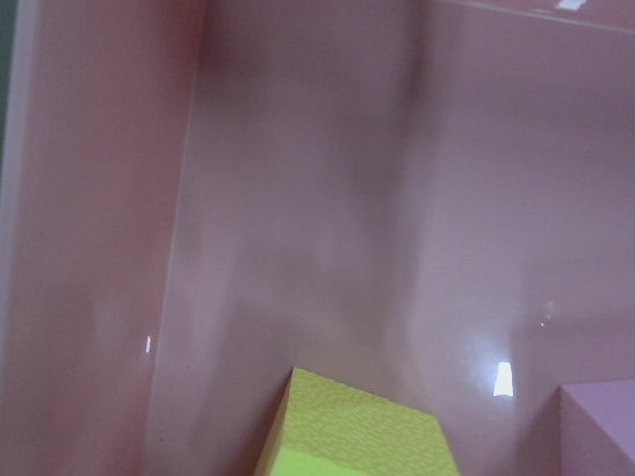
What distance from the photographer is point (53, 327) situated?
138 millimetres

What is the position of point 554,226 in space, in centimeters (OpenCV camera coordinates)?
(9.2, -0.4, 21.0)

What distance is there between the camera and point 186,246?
0.215 m

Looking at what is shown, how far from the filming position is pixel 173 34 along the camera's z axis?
0.593ft

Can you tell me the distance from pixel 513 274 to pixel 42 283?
16.6 centimetres

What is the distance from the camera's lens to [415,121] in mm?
207

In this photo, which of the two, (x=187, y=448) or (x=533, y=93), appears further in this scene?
(x=187, y=448)

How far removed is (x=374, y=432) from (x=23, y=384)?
11.1 cm

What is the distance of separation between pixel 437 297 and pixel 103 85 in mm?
142

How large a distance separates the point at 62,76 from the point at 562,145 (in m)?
0.174

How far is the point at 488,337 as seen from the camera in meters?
0.216

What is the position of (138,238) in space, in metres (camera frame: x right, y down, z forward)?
(-0.061, 0.000, 0.183)

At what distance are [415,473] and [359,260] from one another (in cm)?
8.1

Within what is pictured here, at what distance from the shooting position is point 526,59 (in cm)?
20.3

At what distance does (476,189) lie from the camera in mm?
209

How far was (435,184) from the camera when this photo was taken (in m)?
0.209

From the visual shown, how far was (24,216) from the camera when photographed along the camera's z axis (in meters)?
0.119

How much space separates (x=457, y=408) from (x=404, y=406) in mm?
22

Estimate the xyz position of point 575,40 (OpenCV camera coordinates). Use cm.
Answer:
(9.7, -7.4, 20.2)
